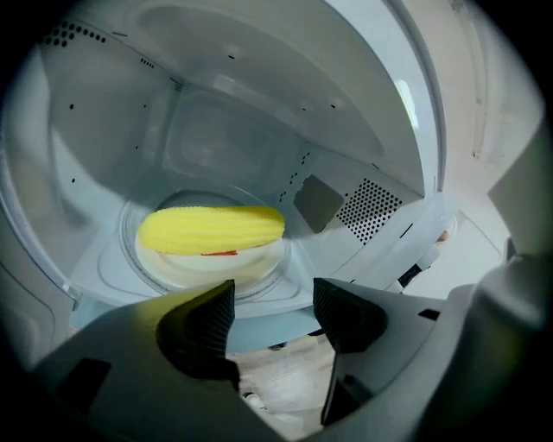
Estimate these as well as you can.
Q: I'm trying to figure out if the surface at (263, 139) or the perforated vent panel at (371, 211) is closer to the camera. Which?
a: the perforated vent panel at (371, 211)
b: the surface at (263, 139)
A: a
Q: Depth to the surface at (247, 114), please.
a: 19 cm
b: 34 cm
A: a
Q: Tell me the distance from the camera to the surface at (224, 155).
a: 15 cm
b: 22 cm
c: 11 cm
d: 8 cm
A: b
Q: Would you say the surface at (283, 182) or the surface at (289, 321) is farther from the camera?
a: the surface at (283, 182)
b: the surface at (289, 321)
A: a
